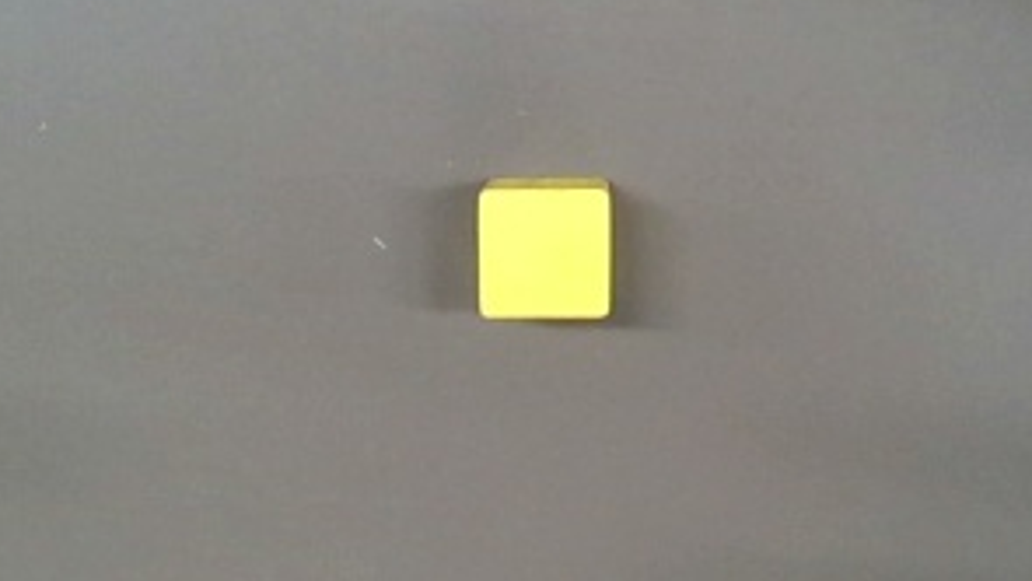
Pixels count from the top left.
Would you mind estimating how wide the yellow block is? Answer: ~4.9 centimeters
